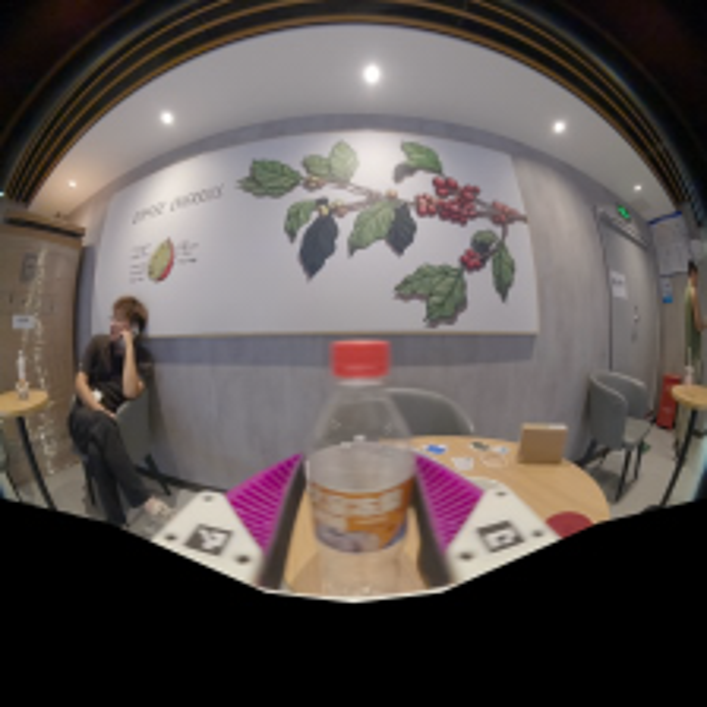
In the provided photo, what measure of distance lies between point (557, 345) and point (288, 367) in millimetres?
1597

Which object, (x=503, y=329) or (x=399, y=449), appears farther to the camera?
(x=503, y=329)

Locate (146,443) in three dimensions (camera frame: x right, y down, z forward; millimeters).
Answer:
(-1181, 520, 1169)

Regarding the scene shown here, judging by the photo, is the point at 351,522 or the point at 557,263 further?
the point at 557,263

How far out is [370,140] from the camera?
4.080ft

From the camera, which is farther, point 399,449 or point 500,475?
point 500,475

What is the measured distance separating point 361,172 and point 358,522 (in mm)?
1554

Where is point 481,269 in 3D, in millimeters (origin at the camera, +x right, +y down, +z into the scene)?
(672, -434, 1303)

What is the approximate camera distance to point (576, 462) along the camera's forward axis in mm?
1459

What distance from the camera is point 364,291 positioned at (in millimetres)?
1312

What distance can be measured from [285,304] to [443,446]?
3.343 ft

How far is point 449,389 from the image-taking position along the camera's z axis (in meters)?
1.376

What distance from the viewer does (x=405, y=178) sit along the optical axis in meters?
1.264

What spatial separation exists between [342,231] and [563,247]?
145.0 centimetres

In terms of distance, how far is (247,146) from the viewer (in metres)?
1.232

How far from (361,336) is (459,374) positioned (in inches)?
21.62

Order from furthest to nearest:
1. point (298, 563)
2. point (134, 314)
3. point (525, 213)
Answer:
point (525, 213) > point (134, 314) > point (298, 563)

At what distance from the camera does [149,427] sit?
141.6cm

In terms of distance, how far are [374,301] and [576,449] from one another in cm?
185.8

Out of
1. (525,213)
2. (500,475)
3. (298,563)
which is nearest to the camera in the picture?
(298,563)

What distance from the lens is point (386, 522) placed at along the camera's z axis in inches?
4.86

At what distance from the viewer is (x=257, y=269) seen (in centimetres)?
130.0

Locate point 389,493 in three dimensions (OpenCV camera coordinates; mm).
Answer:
(18, 69, 122)
